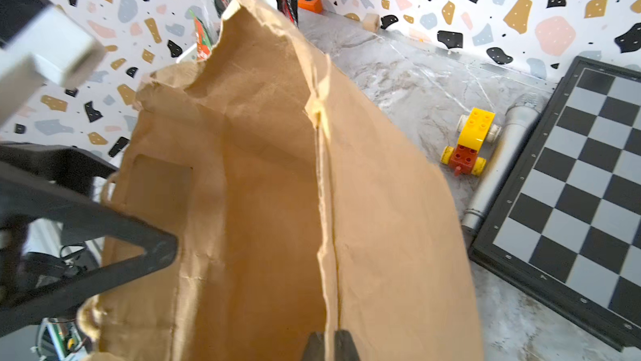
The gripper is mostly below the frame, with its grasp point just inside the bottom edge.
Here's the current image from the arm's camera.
<question>How far off is the chessboard seen at (618, 202) from the hand's fingertips? Reply in plain English.</question>
<answer>42.5cm from the fingertips.</answer>
<question>How far is the silver microphone seen at (502, 168) in front of your fingers, counting only the direction they point? Reply in plain English.</question>
<answer>Something like 30.0cm.</answer>
<question>Distance of the yellow-and-red toy car seen at (470, 141) from the gripper fingertips? Reply in plain English.</question>
<answer>About 37.5cm.</answer>
<question>For alignment with the silver microphone seen at (502, 168), is a rightward move of the end effector required?</question>
<answer>yes</answer>
